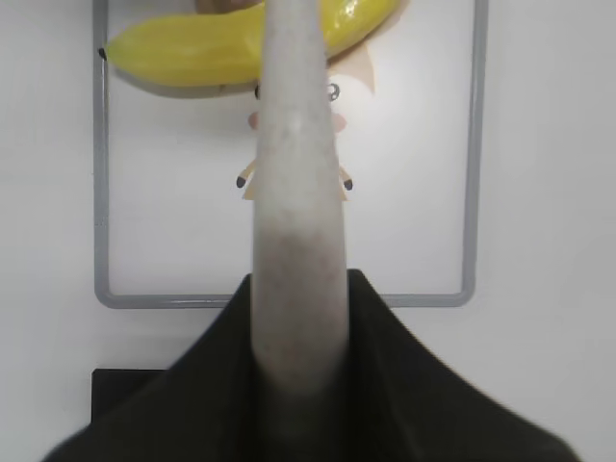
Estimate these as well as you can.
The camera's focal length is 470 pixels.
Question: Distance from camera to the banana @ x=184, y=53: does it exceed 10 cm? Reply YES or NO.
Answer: YES

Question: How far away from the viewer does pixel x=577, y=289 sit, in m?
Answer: 0.283 m

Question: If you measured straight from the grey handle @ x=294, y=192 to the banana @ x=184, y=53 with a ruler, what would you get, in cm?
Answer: 17.4 cm

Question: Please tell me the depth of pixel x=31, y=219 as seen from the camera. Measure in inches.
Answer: 10.7 in

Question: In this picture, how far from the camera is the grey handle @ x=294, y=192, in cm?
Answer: 9.0 cm

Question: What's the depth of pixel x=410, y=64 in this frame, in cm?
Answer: 27.0 cm

